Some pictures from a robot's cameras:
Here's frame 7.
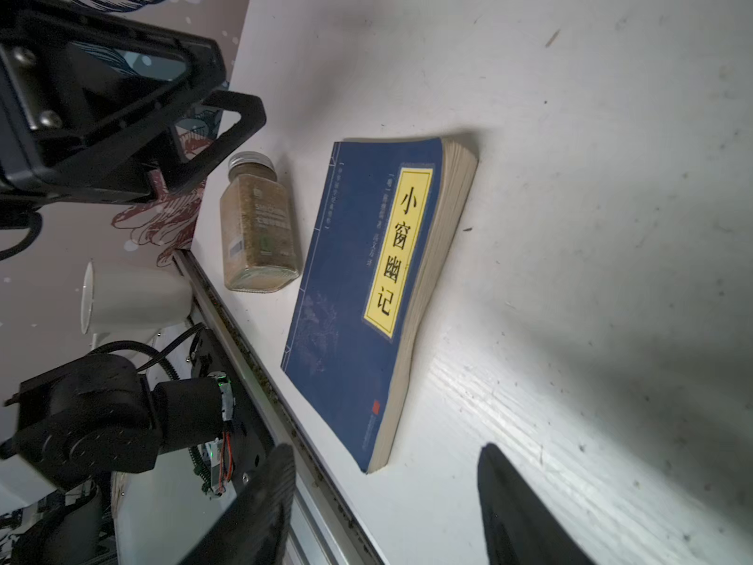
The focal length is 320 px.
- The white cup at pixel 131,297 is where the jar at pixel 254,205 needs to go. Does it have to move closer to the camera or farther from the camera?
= farther
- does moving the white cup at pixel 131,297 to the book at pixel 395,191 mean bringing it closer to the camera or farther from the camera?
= closer
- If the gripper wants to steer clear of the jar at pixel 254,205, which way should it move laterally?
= right
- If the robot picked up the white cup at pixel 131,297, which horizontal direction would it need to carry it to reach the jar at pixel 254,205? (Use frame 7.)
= right
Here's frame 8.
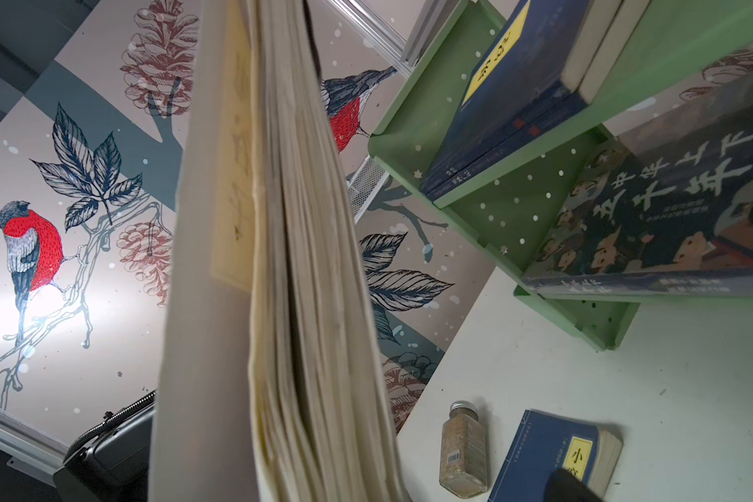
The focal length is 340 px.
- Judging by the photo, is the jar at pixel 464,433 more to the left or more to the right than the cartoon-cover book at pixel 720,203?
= left
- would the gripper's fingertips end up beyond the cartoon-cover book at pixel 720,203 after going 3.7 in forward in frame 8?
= no
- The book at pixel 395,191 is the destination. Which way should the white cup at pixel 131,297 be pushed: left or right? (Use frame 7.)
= right
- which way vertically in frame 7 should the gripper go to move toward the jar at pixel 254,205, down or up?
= up
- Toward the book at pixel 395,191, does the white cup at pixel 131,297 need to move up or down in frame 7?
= up
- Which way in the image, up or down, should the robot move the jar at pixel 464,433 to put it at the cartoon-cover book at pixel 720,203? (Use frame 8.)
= up
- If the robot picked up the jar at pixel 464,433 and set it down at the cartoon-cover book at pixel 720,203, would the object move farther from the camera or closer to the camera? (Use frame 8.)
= closer
